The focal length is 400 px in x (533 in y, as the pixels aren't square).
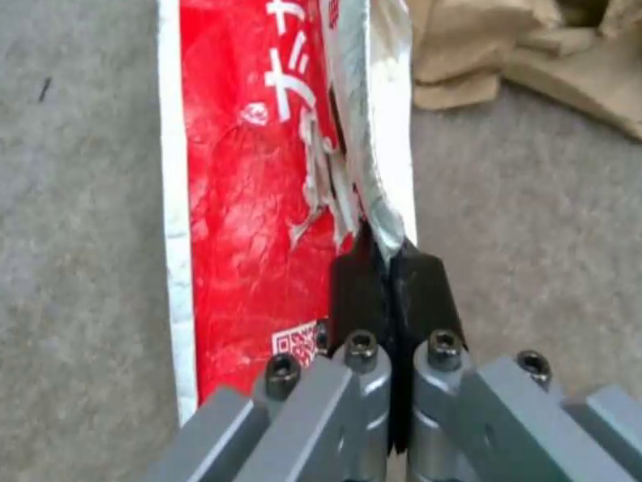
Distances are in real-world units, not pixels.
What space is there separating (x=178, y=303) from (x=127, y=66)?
82 millimetres

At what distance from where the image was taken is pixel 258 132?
15.1 centimetres

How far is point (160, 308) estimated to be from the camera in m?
0.146

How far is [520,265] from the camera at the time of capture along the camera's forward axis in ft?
0.514

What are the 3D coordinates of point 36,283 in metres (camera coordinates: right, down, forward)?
(-0.102, 0.012, 0.146)

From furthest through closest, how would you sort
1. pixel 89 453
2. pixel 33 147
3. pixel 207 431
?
pixel 33 147 → pixel 89 453 → pixel 207 431

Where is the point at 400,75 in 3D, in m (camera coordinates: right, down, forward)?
(0.029, -0.045, 0.142)

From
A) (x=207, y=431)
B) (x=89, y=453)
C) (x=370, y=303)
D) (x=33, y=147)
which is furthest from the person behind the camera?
(x=33, y=147)

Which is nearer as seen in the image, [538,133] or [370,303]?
[370,303]

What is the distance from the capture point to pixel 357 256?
0.409 feet

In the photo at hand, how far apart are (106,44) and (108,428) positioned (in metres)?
0.116

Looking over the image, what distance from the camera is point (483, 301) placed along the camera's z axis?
152 mm

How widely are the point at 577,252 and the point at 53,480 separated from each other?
0.204 meters

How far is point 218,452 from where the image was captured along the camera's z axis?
0.071 metres

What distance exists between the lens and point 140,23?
6.85 inches

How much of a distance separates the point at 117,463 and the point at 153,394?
0.76 inches

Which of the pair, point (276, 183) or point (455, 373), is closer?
point (455, 373)

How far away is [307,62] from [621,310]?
0.148 m

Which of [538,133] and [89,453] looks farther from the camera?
[538,133]

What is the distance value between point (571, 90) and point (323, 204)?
0.376 feet

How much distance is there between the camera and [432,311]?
0.343ft

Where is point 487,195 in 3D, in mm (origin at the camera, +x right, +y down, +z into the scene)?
(71, -14, 163)

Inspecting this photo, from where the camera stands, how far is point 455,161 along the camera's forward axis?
16.5 cm
